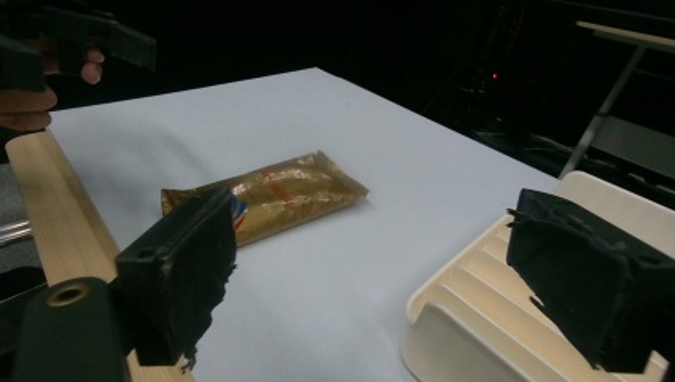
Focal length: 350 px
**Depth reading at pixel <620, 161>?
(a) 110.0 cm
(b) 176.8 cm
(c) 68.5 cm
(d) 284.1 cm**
b

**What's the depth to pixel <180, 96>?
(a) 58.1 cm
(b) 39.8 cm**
a

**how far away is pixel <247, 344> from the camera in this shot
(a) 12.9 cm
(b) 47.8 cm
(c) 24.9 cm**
c

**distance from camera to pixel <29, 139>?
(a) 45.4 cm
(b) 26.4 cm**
a

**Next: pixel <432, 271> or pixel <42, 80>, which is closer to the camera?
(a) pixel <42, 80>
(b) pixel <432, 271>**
a

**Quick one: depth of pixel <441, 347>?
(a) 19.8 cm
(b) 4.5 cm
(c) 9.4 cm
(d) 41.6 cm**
a

